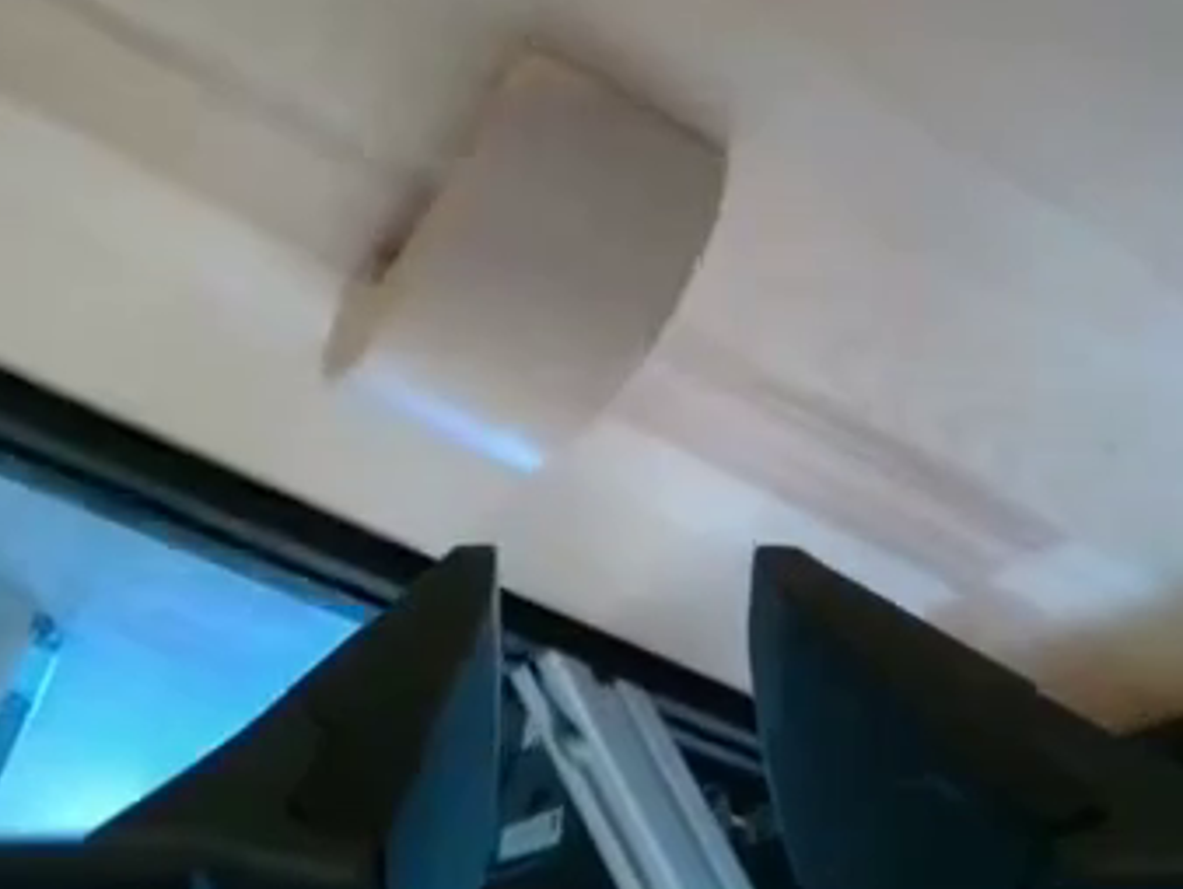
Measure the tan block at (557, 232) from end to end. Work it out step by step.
Actual size ≈ 5.2 cm
Edges: (428, 426), (644, 103)
Size in the image = √((644 - 428)² + (426 - 103)²) = 389 px
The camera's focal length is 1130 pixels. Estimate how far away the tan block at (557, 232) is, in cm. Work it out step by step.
Distance from the camera = focal length × actual size / size in the image = 1130 × 5.2 / 389 = 15.1 cm
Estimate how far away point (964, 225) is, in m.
0.162
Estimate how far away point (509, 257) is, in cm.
14.7
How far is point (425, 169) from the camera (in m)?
0.166
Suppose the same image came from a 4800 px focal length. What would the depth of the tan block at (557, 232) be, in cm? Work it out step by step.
Distance from the camera = focal length × actual size / size in the image = 4800 × 5.2 / 389 = 64.2 cm
